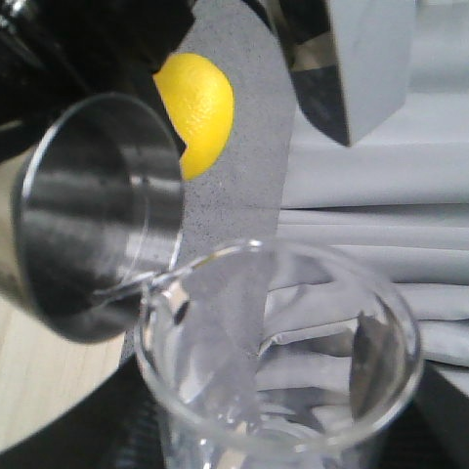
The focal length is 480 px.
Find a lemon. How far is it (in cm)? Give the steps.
Pixel: (195, 90)
Opposite edges: (184, 53), (215, 160)
Apparent span = √((215 − 184)² + (160 − 53)²) = 111 px
True span ≈ 6.7 cm
Depth = focal length × true span ÷ apparent span = 480 × 6.7 ÷ 111 = 29.0 cm
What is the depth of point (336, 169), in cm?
67.7
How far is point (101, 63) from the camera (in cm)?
12.3
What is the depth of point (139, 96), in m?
0.140
